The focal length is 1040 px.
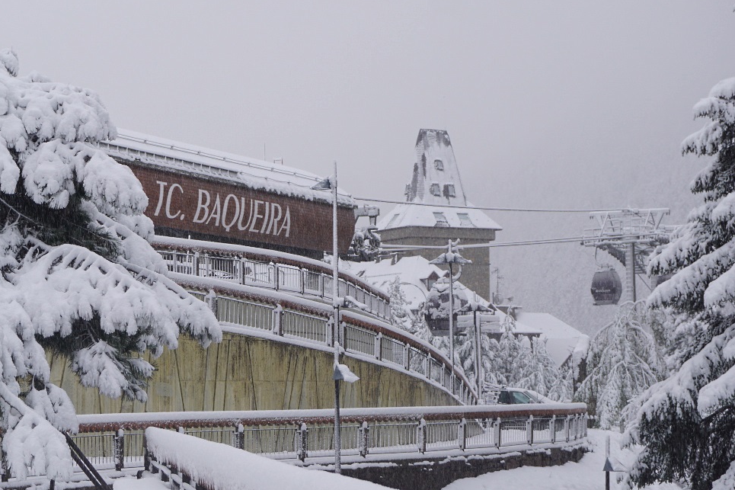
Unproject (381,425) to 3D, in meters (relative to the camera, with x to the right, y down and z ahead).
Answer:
(0.39, 4.92, 28.39)

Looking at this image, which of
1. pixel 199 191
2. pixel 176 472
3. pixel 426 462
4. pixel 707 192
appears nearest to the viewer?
pixel 176 472

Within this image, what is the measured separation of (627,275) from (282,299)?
85.7 ft

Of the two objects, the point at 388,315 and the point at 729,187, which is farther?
the point at 388,315

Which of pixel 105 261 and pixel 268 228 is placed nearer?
pixel 105 261

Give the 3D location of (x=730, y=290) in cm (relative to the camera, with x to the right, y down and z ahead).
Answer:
(415, 52, 1221)

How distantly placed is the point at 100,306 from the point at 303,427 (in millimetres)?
10577

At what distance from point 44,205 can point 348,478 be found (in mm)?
12982

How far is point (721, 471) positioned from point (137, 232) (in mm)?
10917

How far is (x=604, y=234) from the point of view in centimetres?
5177

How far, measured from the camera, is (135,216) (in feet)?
62.5

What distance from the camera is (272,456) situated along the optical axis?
24611mm

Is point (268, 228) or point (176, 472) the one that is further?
point (268, 228)

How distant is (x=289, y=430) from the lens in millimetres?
25432

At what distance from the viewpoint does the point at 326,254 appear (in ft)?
159

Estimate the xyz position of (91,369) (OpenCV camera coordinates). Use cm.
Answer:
(-447, 203, 1661)

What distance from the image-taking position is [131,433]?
22.2m

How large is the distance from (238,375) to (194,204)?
30.5 feet

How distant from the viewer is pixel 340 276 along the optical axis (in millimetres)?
39264

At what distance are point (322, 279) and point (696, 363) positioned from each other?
24286 mm

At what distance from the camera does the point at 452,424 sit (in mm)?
30845

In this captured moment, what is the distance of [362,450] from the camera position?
2689 centimetres

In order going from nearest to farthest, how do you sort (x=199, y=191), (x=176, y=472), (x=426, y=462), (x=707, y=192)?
(x=176, y=472)
(x=707, y=192)
(x=426, y=462)
(x=199, y=191)
